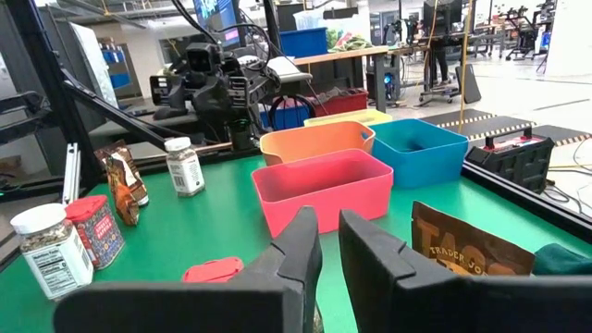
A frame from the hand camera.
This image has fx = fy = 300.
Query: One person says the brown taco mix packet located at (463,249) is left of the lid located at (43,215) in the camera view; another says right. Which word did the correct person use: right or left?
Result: right
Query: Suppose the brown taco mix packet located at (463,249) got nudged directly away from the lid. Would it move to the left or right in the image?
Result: right
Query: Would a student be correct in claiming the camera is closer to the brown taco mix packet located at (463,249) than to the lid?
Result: yes
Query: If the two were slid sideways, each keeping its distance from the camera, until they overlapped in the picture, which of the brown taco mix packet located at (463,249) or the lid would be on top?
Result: the brown taco mix packet
